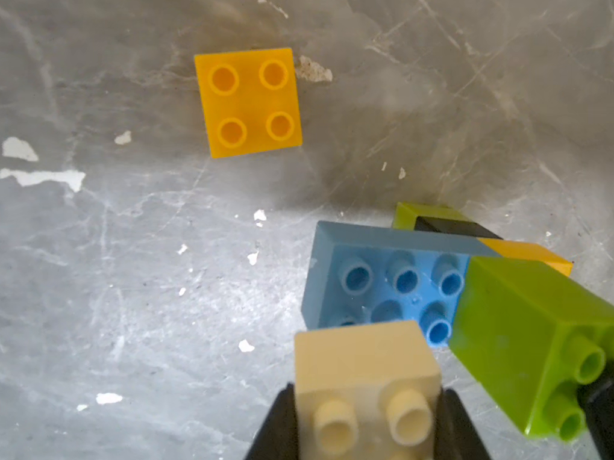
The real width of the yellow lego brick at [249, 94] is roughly 31 mm.
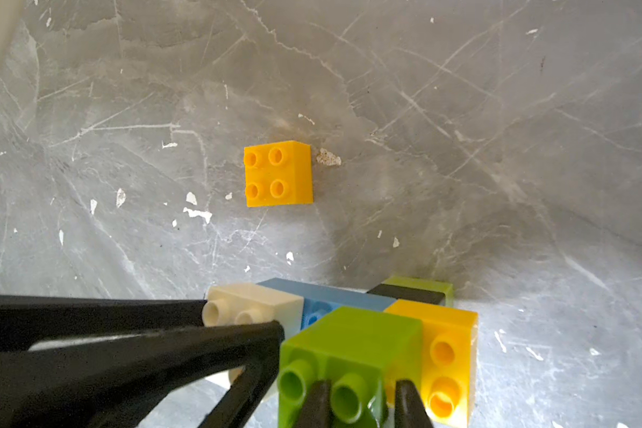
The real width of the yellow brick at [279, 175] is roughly 33 mm.
